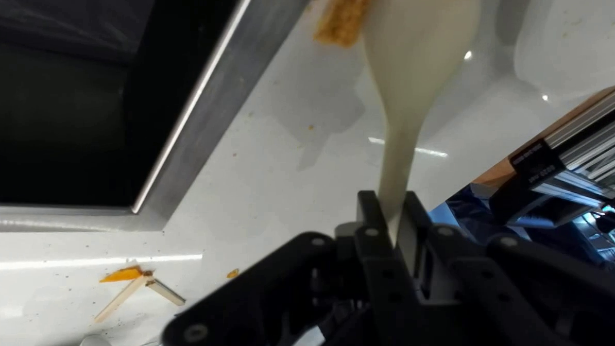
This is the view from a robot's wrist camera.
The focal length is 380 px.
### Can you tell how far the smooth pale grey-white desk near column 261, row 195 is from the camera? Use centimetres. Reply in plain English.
It's about 20cm away.

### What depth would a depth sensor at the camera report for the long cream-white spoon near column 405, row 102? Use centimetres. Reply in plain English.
About 14cm from the camera.

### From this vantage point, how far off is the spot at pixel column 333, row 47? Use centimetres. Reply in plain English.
The camera is 13cm from the spot at pixel column 333, row 47.

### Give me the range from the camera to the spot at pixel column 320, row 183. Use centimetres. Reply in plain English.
Estimated at 21cm.

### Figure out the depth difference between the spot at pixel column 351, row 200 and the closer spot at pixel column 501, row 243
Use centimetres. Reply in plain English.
Approximately 12cm.

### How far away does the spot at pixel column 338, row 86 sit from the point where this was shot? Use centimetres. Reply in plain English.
Roughly 15cm.

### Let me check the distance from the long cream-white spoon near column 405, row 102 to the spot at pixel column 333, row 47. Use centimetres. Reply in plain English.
My estimate is 3cm.

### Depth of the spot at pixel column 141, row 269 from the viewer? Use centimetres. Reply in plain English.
Somewhere near 22cm.

